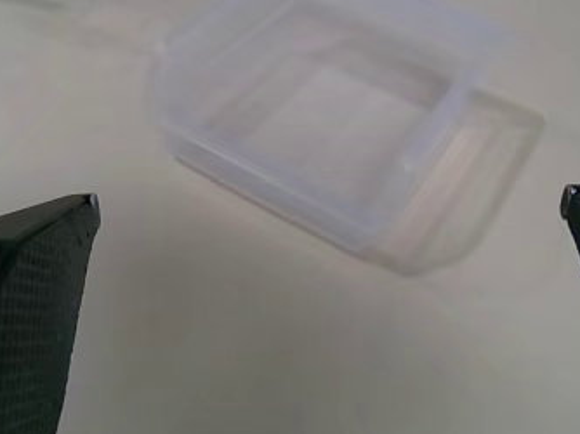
**Question:** ok so the box located at (329, 101) and the spot at pixel (318, 228), which one is further away from the camera in this shot
**Answer:** The box located at (329, 101)

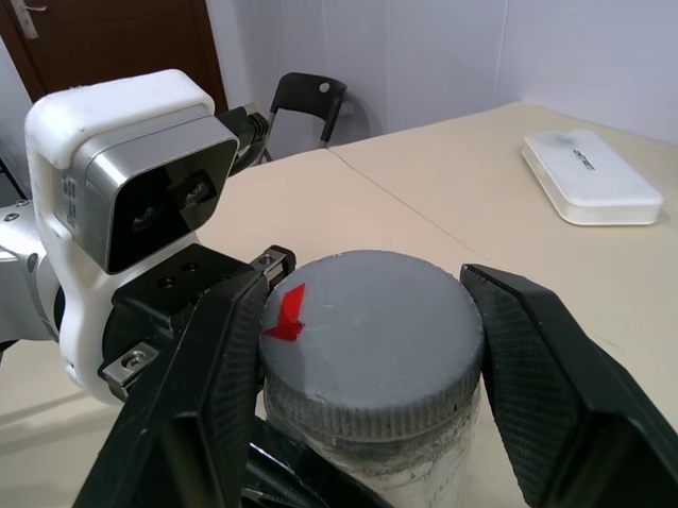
**Question:** ok so the spot at pixel (132, 309) and the grey lid located at (370, 327), which one is further away from the camera in this shot
**Answer:** The spot at pixel (132, 309)

